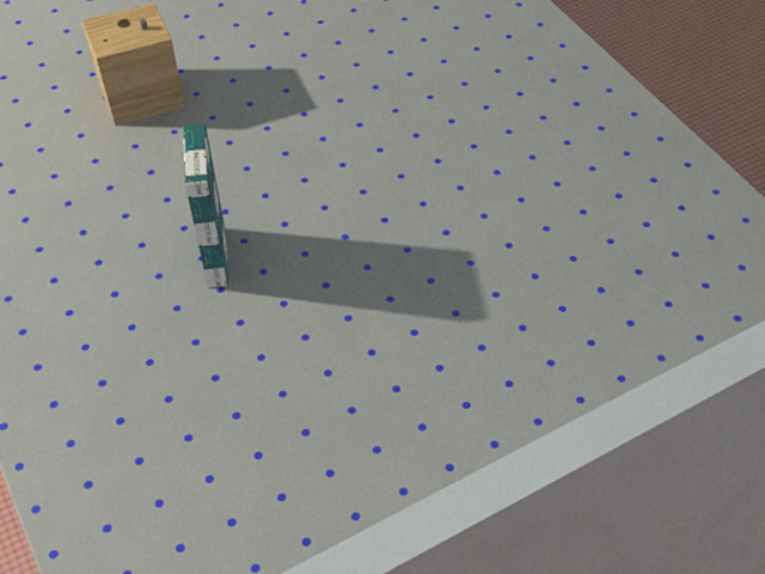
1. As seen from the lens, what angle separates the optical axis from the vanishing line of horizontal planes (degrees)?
52
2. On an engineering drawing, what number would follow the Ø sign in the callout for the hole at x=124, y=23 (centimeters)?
1.3
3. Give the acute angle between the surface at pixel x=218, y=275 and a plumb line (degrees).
0
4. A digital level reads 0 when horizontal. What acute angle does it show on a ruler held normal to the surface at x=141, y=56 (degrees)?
0
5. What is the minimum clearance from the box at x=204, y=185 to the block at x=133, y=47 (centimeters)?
15.5
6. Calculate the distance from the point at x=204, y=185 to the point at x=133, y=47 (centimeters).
22.4
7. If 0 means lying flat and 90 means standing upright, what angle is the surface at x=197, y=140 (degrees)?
0
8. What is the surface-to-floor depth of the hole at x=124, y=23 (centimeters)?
0.8
